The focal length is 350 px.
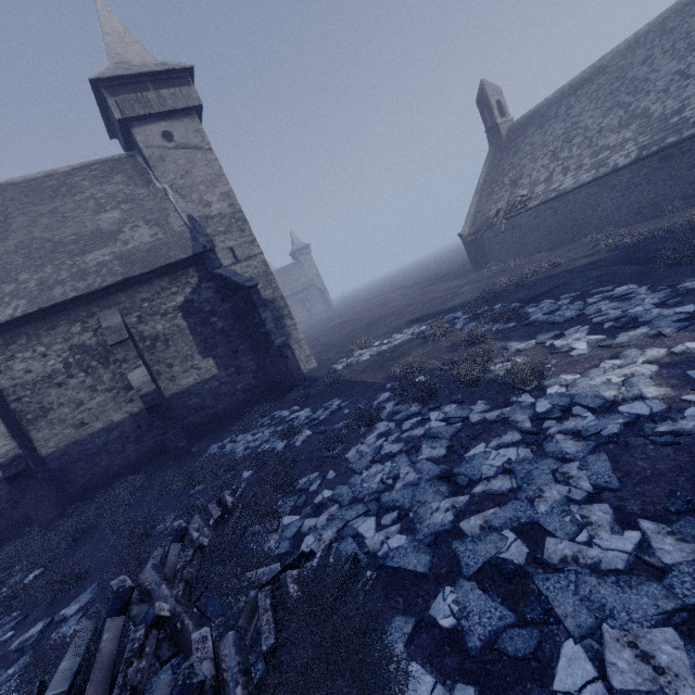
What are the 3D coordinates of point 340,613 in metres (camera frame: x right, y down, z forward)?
(-0.07, 2.68, 3.50)

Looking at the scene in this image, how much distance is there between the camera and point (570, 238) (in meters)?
20.7

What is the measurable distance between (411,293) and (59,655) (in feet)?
105

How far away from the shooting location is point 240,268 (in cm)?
1739

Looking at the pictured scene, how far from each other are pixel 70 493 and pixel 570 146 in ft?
97.8

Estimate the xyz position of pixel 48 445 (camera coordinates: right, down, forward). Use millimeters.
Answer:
(-10600, 3482, 12312)

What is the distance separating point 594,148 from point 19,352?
27933mm

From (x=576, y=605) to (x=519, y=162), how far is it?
27.9 m

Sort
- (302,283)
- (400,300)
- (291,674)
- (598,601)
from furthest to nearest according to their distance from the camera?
(302,283)
(400,300)
(291,674)
(598,601)

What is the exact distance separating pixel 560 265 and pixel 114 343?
18527mm

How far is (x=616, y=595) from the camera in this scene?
2.74m

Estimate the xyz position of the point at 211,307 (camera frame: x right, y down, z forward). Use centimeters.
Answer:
(-571, -166, 1456)

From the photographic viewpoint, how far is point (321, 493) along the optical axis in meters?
6.11

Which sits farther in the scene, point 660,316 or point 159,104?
point 159,104

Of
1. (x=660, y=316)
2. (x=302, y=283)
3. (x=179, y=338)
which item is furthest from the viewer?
(x=302, y=283)

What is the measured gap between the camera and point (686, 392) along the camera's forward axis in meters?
4.63

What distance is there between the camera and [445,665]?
2877 mm

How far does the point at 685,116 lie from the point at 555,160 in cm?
654

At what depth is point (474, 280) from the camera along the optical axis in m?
23.3

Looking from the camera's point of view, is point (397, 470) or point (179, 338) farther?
point (179, 338)

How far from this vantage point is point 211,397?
47.5 ft

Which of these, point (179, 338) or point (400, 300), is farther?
point (400, 300)

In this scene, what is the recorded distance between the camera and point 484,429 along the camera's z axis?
5910mm
